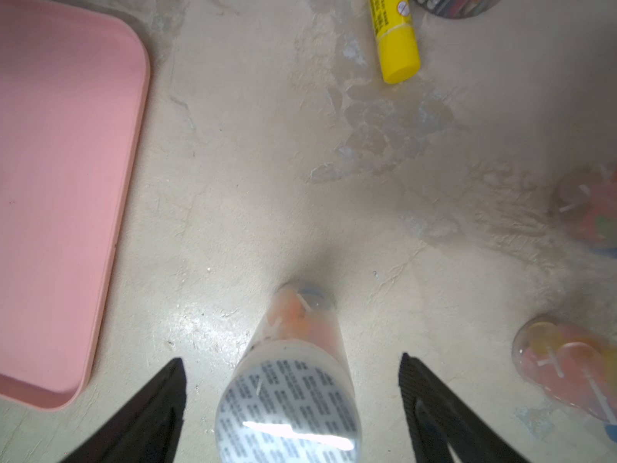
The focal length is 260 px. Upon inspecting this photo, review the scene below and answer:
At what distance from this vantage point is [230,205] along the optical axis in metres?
0.214

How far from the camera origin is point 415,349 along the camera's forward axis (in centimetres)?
21.9

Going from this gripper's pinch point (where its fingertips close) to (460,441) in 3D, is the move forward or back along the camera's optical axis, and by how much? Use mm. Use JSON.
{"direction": "back", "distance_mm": 28}

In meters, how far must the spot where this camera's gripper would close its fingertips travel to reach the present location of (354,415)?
0.025

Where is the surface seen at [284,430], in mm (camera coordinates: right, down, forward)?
(-9, 67, 94)

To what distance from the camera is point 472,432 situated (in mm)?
66

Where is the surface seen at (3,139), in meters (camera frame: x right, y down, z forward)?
(-0.261, -0.073, 0.206)

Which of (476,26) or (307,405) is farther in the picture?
(476,26)

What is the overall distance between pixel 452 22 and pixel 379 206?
14.2 cm

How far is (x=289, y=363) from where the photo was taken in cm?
9.6

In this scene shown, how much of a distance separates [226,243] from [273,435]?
14.7cm

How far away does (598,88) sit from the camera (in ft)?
0.678

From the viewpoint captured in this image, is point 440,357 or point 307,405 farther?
point 440,357

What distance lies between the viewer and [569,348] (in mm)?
181

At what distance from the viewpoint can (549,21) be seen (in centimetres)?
20.4

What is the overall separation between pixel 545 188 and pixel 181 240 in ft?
0.962

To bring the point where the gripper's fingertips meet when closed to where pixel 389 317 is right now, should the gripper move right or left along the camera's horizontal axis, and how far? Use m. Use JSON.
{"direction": "right", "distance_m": 0.071}

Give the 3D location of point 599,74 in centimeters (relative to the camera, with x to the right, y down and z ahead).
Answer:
(21.8, -11.0, 20.6)

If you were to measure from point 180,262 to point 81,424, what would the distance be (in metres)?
0.168

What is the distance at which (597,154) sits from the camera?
0.686 feet

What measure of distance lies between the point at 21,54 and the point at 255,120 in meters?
0.202

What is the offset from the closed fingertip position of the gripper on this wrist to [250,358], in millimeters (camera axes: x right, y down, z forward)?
(-19, -3, 7)

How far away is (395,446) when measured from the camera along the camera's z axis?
223 mm

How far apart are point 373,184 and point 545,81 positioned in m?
0.146

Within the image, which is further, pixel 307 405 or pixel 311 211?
pixel 311 211
